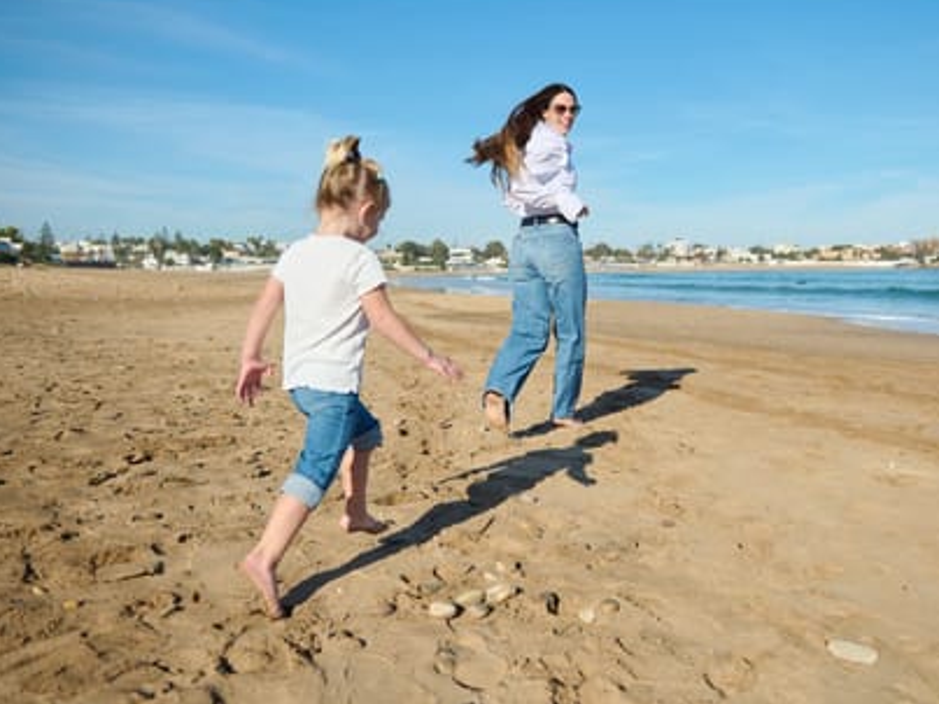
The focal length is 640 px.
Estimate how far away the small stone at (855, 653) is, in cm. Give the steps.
Edges: (825, 645), (878, 658)
Physical size ~ 16.1 cm
Size in pixels = sqrt((878 - 825)**2 + (658 - 645)**2) = 55 px
Distance = focal length * physical size / size in pixels = 640 * 16.1 / 55 = 187.3 cm
